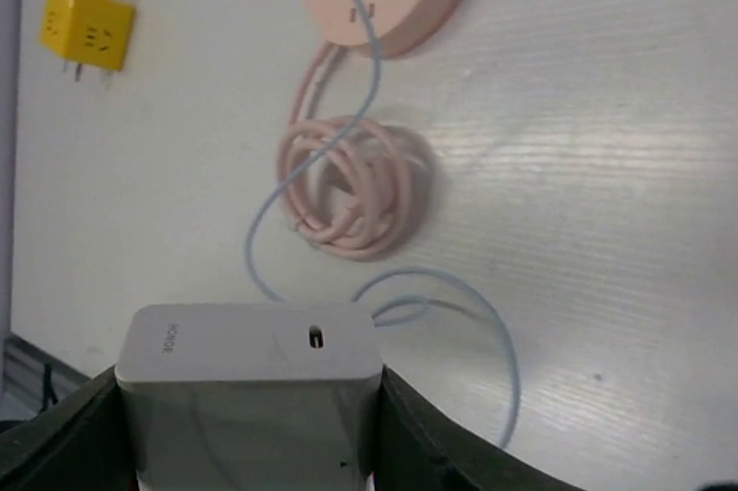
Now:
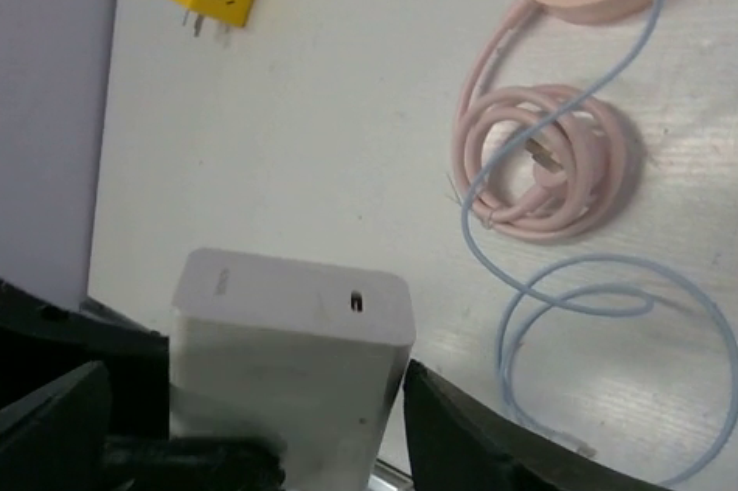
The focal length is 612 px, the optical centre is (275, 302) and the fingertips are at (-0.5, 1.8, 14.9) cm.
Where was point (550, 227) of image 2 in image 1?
[359, 245]
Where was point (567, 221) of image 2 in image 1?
[370, 239]
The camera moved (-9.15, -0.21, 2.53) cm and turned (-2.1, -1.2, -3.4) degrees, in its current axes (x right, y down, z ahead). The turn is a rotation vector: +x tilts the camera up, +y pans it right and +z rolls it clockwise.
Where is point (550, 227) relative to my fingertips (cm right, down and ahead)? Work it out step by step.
Same point in image 1: (359, 245)
Lens distortion: small
Without the rotation = (359, 245) rotated by (2.1, 1.2, 3.4) degrees = (376, 228)
Disparity in x = 376 - 550 = -174 px
Pixels from centre = 376 - 275 = 101 px
Depth = (focal length * move right - pixels from centre * move ahead) / disparity = (612 * (-9.15) - 101 * 2.53) / (-174) = (-5599.8 - 255.53) / (-174) = -5855.33 / (-174) = 33.7 cm
Right of the camera ~ 15.3 cm
Down from the camera ~ -4.2 cm
Offset = (right, down, depth) - fingertips = (15.3, -4.2, 33.7) - (-0.5, 1.8, 14.9) = (15.8, -6.0, 18.8) cm
Would closing now pinch that exact spot? no
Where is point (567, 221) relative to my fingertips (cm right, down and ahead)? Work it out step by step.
Same point in image 1: (370, 239)
Lens distortion: small
Without the rotation = (370, 239) rotated by (2.1, 1.2, 3.4) degrees = (388, 222)
Disparity in x = 388 - 567 = -179 px
Pixels from centre = 388 - 275 = 113 px
Depth = (focal length * move right - pixels from centre * move ahead) / disparity = (612 * (-9.15) - 113 * 2.53) / (-179) = (-5599.8 - 285.89) / (-179) = -5885.69 / (-179) = 32.9 cm
Right of the camera ~ 15.9 cm
Down from the camera ~ -4.4 cm
Offset = (right, down, depth) - fingertips = (15.9, -4.4, 32.9) - (-0.5, 1.8, 14.9) = (16.4, -6.2, 18.0) cm
Would closing now pinch that exact spot? no
